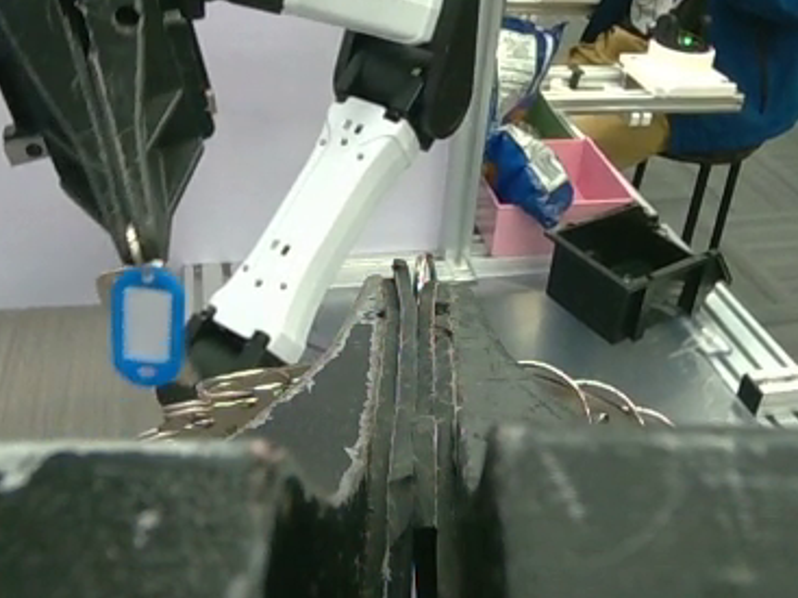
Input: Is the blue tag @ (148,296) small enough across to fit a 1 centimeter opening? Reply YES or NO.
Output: NO
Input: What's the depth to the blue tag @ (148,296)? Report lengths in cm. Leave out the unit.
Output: 25.0
